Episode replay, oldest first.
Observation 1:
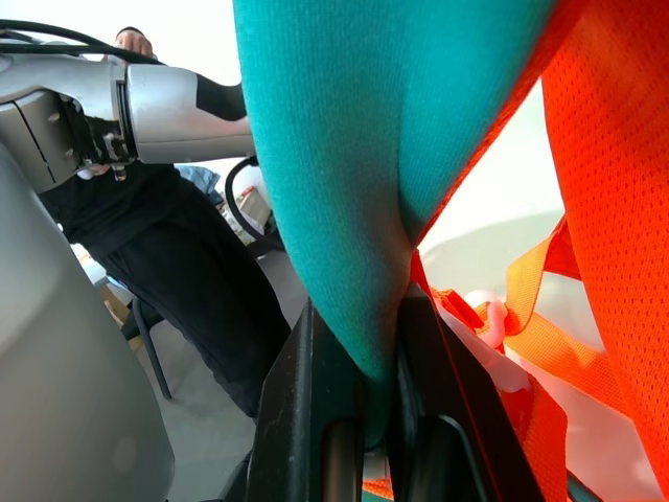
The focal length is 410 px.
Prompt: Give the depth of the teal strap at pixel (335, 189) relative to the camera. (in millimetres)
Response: 58

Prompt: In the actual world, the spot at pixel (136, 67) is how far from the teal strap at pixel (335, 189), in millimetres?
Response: 258

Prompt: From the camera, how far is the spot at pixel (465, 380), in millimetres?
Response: 62

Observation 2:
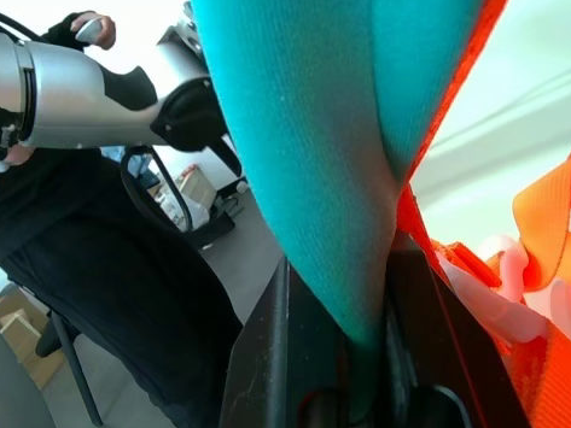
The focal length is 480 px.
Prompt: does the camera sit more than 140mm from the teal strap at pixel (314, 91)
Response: no

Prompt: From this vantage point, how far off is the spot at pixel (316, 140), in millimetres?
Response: 57

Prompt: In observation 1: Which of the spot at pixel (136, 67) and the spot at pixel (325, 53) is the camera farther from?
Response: spot at pixel (136, 67)

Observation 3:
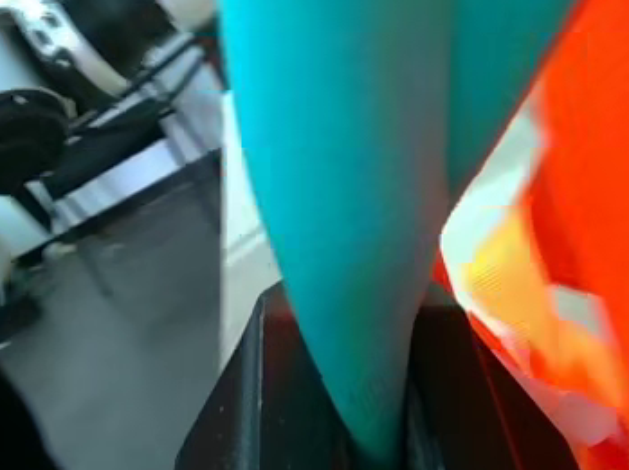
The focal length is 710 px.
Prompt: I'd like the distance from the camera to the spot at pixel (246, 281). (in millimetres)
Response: 338

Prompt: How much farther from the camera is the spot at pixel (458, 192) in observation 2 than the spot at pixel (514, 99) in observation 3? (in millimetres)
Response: 279

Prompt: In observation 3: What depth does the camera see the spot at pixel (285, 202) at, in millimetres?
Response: 59

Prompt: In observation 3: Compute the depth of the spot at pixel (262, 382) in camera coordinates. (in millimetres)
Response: 63

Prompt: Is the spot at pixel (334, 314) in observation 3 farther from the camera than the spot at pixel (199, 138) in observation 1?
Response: no

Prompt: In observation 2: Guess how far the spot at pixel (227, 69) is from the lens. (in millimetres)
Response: 57

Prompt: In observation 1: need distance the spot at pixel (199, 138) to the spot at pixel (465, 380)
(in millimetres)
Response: 254

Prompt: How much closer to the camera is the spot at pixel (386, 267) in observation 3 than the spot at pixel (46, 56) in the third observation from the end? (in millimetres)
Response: 172

